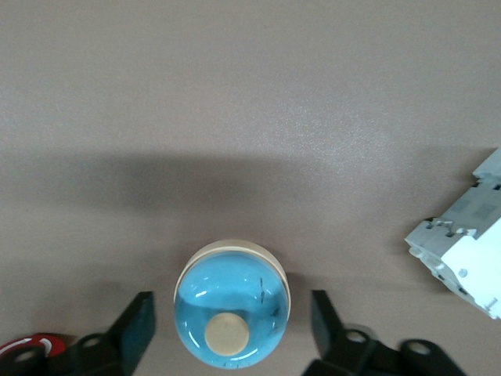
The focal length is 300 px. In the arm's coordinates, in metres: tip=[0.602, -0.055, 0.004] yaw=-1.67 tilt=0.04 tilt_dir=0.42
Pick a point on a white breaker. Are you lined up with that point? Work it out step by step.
White breaker: at (466, 251)
Spot straight below the gripper: (232, 299)
Offset right in the picture ~ 0.107 m
Offset up in the picture ~ 0.034 m
Picture right, in the arm's axes = (cos(yaw), sin(yaw)) = (cos(-1.67), sin(-1.67)) = (-0.099, -0.995)
Picture up, in the arm's axes = (-sin(yaw), cos(yaw)) = (0.995, -0.099)
Move = offset right * picture right + offset up * picture up = 0.107 * (-0.099, -0.995) + 0.034 * (0.995, -0.099) = (0.023, -0.110) m
Goal = tip + move = (0.602, -0.055) + (0.023, -0.110) = (0.625, -0.165) m
Distance to move = sqrt(0.023**2 + (-0.110)**2) = 0.112 m
Lined up (within 0.02 m)? 0.112 >= 0.02, so no
